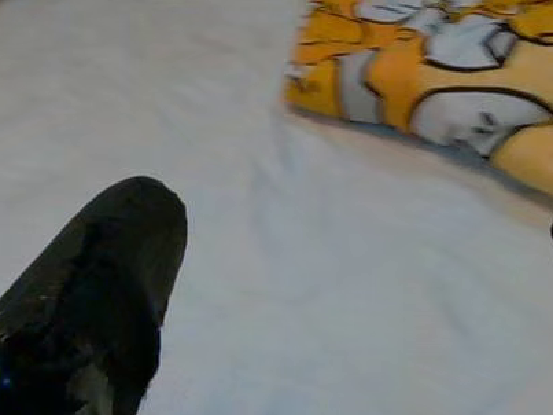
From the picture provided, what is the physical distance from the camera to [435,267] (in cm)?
34.9

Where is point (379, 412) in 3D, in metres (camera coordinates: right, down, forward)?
(0.052, 0.103, 0.286)

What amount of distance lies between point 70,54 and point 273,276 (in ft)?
1.969

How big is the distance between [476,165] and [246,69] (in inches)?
13.33

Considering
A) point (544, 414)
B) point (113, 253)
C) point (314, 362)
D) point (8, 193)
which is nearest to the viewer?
point (113, 253)

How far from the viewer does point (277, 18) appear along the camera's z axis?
0.799 metres

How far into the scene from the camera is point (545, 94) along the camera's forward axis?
366 millimetres

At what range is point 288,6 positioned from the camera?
83.9 cm

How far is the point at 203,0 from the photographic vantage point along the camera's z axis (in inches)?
37.03

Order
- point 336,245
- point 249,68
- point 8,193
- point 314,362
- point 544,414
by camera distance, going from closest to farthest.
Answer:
point 544,414, point 314,362, point 336,245, point 8,193, point 249,68

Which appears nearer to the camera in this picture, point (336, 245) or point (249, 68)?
point (336, 245)

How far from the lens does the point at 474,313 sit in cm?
31.5

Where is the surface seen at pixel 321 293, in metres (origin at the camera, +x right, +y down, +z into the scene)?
(0.028, 0.053, 0.351)

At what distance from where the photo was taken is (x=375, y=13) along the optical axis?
73.2 centimetres

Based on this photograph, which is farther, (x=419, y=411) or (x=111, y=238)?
(x=419, y=411)

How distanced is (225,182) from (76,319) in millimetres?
409

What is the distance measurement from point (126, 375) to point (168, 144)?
0.481 m

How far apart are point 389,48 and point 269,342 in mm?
278

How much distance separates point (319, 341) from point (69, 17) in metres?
0.858

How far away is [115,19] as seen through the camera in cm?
92.8

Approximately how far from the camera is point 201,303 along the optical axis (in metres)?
0.366

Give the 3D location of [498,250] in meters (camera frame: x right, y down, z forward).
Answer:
(0.142, 0.028, 0.348)
